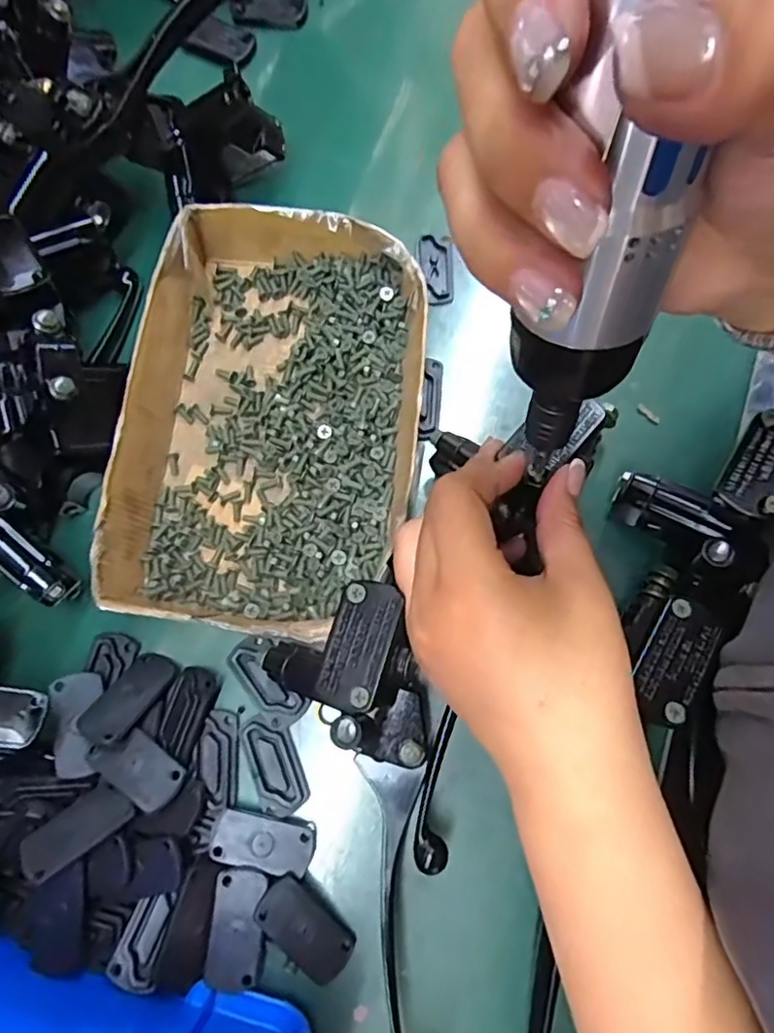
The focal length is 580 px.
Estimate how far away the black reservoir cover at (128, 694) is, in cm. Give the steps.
Edge pixels: (170, 659), (88, 743)
Physical size: about 5.8 cm
Apparent size = sqrt((170 - 88)^2 + (743 - 659)^2) = 117 px
Depth = focal length * physical size / apparent size = 580 * 5.8 / 117 = 28.8 cm
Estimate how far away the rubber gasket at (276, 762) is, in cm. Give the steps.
Edge pixels: (255, 719), (287, 816)
Physical size: about 5.1 cm
Apparent size = sqrt((287 - 255)^2 + (816 - 719)^2) = 102 px
Depth = focal length * physical size / apparent size = 580 * 5.1 / 102 = 29.0 cm
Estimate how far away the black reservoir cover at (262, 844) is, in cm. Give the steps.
Edge pixels: (211, 835), (314, 852)
Physical size: about 5.1 cm
Apparent size = sqrt((314 - 211)^2 + (852 - 835)^2) = 104 px
Depth = focal length * physical size / apparent size = 580 * 5.1 / 104 = 28.4 cm
